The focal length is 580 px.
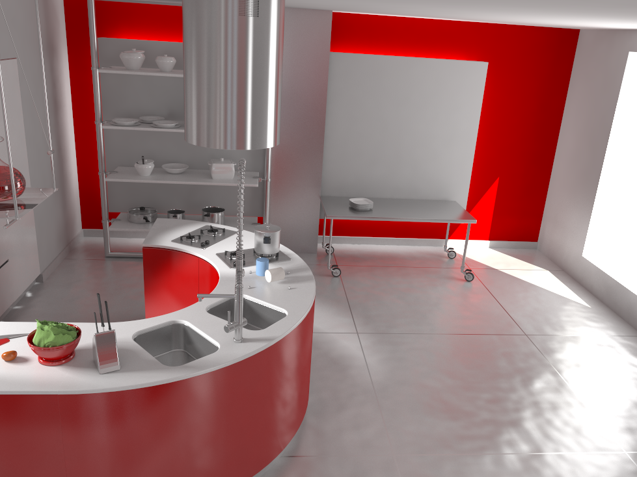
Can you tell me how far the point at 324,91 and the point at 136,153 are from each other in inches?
82.3

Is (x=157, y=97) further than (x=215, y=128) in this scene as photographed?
Yes

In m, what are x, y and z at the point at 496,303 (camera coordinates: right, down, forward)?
(1.74, 0.63, 5.64)

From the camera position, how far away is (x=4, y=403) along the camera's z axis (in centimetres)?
247

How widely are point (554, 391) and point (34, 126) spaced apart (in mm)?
4886

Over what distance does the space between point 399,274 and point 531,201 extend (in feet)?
6.87

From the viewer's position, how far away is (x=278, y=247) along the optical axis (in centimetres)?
402

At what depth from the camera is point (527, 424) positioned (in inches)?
152

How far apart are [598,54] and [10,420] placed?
6.13 metres

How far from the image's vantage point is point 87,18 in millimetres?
5907

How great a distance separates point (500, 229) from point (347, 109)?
2497 millimetres

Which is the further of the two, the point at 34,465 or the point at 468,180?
the point at 468,180

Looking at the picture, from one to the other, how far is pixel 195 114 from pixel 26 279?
8.46 ft

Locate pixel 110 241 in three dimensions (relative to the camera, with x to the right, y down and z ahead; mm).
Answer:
(-2367, 33, 6579)

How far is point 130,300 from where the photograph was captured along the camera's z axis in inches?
206

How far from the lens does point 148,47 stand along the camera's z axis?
5770 millimetres

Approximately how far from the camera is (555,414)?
3.99m

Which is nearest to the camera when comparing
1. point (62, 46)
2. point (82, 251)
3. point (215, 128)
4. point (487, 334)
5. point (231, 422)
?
point (231, 422)

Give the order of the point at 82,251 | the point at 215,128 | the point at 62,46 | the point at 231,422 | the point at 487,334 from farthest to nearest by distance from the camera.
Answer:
the point at 82,251, the point at 62,46, the point at 487,334, the point at 215,128, the point at 231,422

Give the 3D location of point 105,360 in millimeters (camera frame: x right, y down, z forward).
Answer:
(-964, 554, 2615)

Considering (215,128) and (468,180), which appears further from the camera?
(468,180)

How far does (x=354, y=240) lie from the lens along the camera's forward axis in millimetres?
6967

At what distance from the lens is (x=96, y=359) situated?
8.59ft
